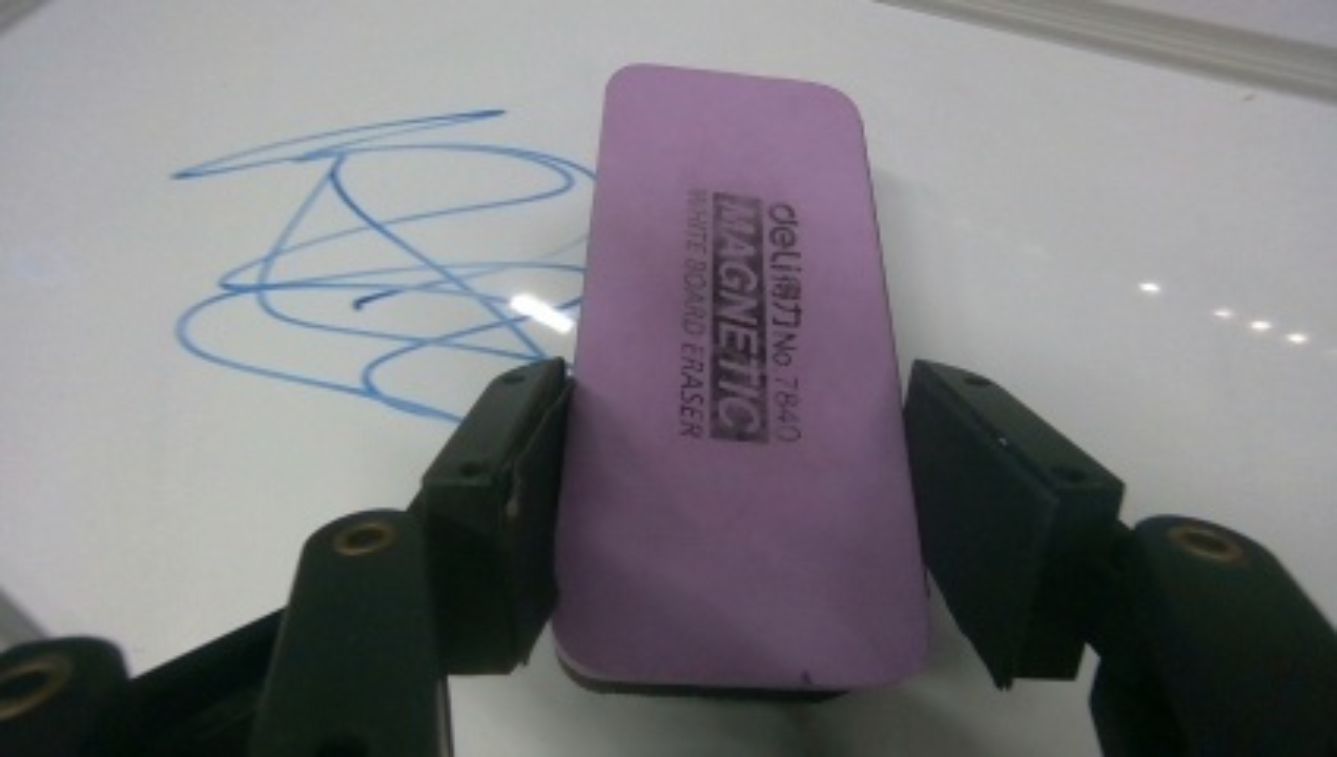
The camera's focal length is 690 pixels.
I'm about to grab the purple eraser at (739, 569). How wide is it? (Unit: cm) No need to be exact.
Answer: 5
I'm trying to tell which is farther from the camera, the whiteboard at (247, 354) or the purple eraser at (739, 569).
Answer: whiteboard
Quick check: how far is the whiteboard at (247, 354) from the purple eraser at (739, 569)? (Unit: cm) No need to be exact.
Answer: 13
